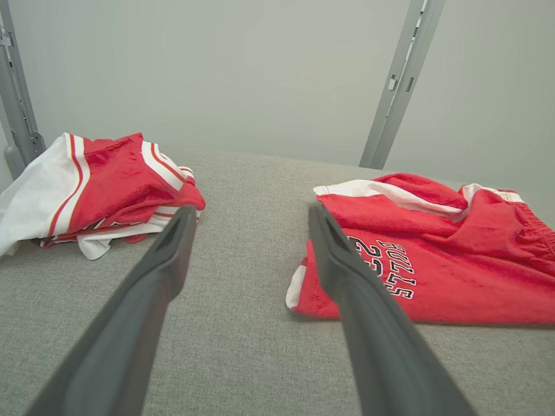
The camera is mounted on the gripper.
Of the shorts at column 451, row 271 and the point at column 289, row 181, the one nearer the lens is the shorts at column 451, row 271.
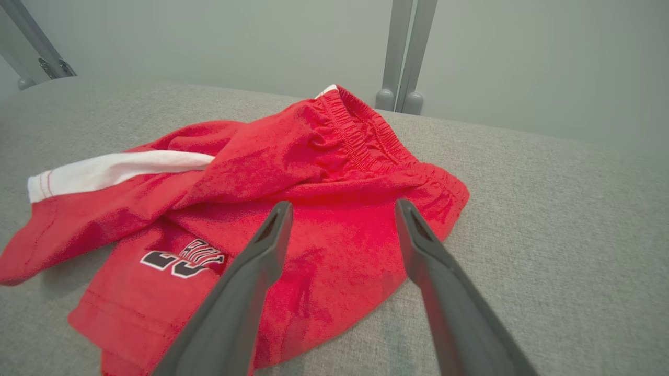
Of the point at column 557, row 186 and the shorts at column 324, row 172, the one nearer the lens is the shorts at column 324, row 172.
